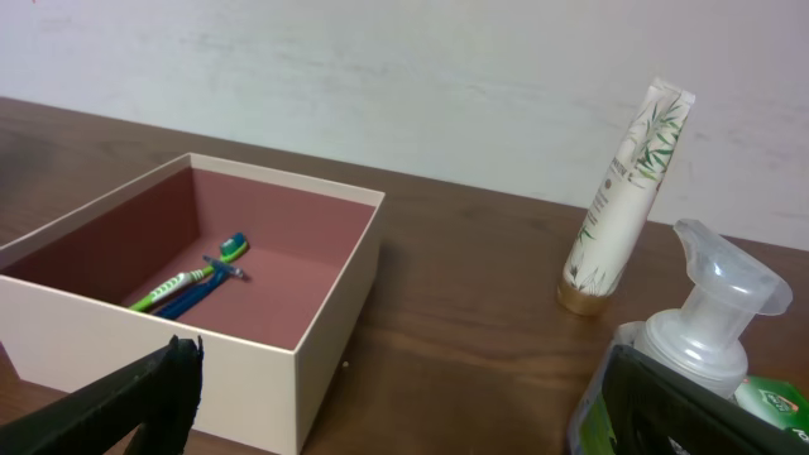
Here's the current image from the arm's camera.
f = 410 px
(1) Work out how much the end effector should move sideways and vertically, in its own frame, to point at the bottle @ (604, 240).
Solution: 16.8 cm right, 8.1 cm down
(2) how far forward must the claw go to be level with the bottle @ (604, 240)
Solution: 23.3 cm
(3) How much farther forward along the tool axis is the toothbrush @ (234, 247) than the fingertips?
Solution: 27.2 cm
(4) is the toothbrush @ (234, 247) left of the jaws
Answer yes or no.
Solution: yes
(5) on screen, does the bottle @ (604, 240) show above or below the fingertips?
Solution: above
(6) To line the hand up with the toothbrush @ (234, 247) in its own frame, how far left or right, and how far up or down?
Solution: 16.0 cm left, 10.8 cm down
